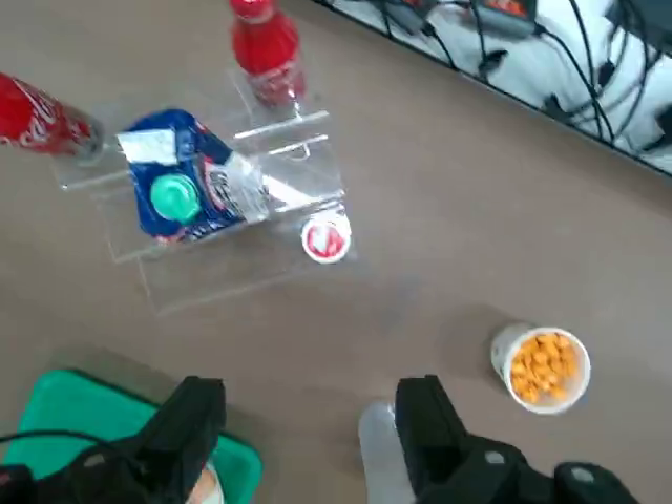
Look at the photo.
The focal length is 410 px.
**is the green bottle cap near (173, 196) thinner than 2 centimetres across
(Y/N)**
N

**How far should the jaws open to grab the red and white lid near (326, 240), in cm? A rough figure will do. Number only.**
6

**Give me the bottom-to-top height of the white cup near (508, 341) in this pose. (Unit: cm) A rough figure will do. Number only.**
7

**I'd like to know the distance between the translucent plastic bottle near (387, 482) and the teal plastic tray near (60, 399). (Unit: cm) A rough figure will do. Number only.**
47

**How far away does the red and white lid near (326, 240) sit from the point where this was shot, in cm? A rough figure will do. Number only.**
47

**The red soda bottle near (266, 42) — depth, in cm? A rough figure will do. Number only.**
28

